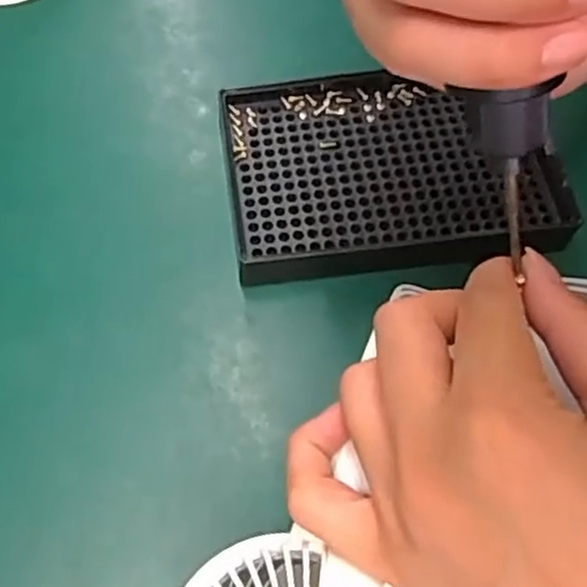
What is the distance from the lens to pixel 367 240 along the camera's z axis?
11.34 inches

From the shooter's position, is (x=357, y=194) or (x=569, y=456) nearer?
(x=569, y=456)

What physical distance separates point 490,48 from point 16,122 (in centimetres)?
35.2

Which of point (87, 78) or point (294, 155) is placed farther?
point (87, 78)

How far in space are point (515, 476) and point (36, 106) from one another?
1.220 feet

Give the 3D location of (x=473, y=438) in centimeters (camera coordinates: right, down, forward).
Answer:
(4.0, 3.2, 17.2)

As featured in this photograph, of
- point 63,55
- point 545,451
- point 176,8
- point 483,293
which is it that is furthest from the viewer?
point 63,55

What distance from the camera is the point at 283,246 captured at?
28.4 cm

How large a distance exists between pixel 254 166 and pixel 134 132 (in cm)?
18.1

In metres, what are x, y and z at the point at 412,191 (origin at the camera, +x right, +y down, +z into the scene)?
(0.050, -0.046, 0.297)

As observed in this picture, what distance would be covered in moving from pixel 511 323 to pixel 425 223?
0.105 metres

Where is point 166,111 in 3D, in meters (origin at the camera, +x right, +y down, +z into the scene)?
(-0.088, -0.126, 0.444)

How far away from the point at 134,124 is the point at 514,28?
0.335 meters

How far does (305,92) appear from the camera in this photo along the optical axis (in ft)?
1.024

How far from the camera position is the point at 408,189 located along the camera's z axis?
297 mm

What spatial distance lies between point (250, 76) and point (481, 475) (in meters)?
0.232

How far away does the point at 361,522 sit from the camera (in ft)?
0.704

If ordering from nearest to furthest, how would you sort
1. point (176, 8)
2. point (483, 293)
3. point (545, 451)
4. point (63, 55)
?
point (545, 451) < point (483, 293) < point (176, 8) < point (63, 55)

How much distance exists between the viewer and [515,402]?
0.173m

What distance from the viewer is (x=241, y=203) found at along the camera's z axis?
292 millimetres

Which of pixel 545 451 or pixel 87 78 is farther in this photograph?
pixel 87 78

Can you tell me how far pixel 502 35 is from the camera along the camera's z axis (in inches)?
6.08

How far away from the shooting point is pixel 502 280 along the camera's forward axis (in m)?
0.223
